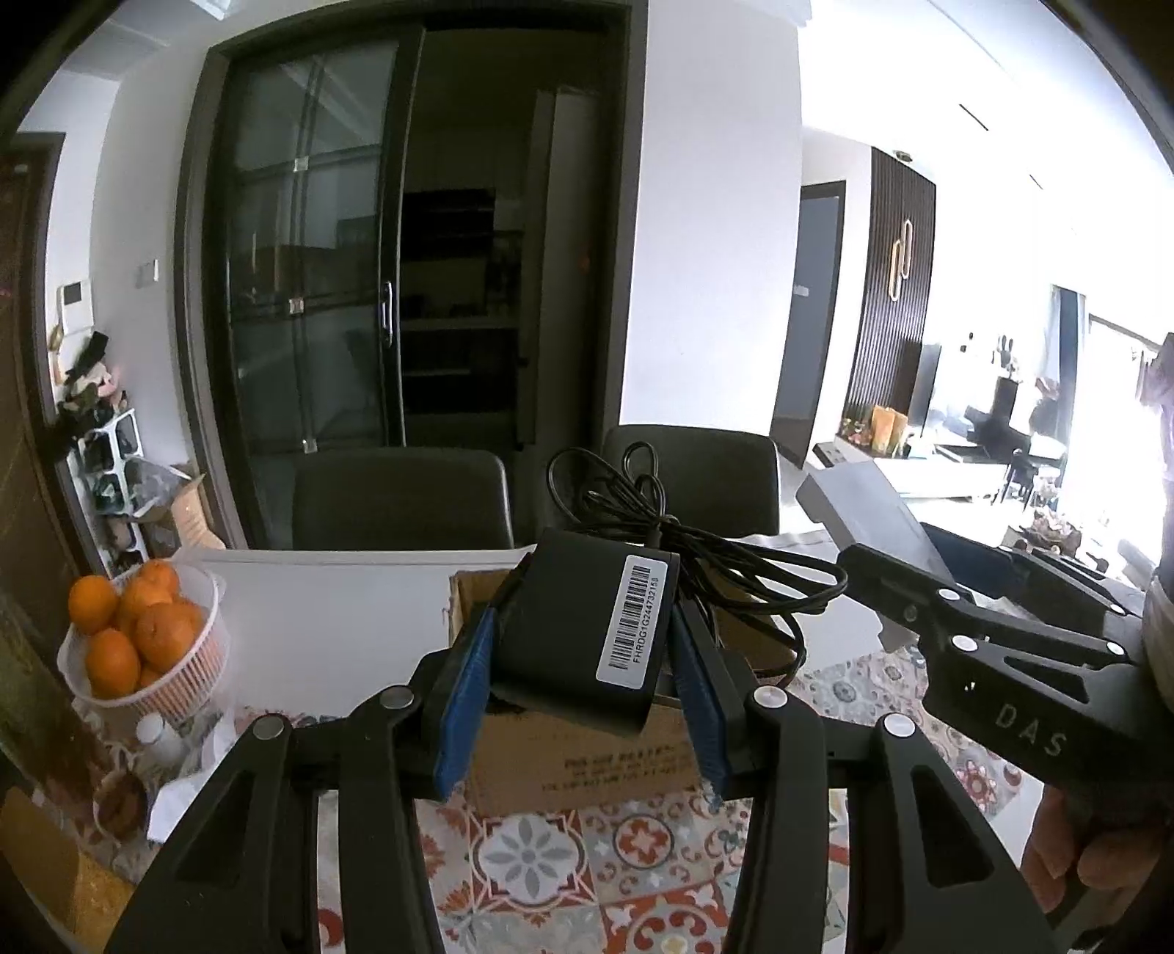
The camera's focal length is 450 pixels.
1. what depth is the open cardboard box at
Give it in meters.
0.264
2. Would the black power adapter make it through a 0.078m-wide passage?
yes
